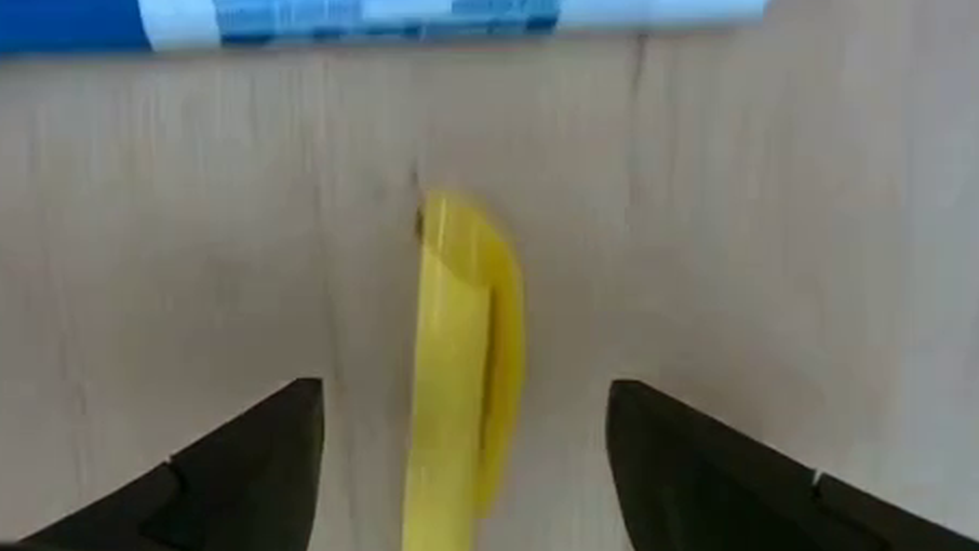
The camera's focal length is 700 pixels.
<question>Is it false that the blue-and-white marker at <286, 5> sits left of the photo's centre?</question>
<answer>No</answer>
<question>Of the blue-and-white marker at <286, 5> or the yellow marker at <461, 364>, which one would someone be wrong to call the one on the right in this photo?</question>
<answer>The blue-and-white marker</answer>
